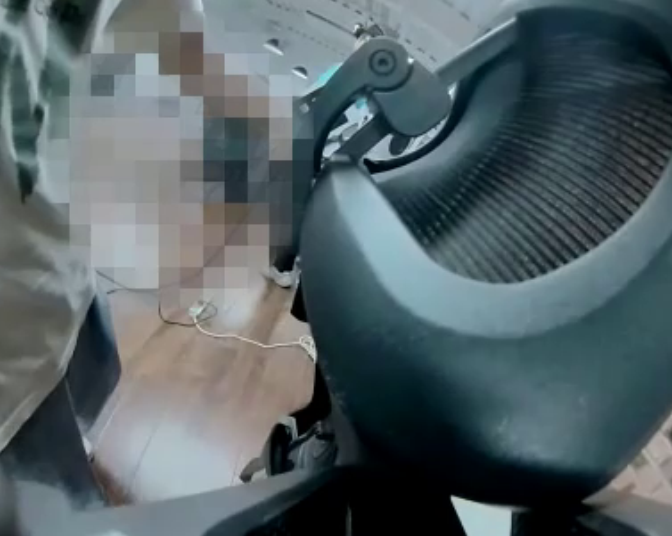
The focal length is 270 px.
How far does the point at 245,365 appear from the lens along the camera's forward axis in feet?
4.185

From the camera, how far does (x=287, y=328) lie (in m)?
1.632

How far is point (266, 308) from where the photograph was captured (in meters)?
1.698

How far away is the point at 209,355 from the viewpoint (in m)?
1.242

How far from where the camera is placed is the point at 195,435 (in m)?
0.902

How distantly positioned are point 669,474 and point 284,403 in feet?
4.600

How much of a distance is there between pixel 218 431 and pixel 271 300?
93.9cm

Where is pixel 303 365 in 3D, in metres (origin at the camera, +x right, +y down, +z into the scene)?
(-0.189, 0.509, 1.420)

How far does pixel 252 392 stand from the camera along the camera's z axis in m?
1.159

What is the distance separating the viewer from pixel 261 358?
1352mm

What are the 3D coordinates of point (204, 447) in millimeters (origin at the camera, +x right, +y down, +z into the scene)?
(-533, 610, 872)

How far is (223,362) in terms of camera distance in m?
1.241

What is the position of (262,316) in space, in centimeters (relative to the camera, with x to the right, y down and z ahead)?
(-43.2, 26.7, 162.8)

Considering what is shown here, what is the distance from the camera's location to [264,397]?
116.1 cm
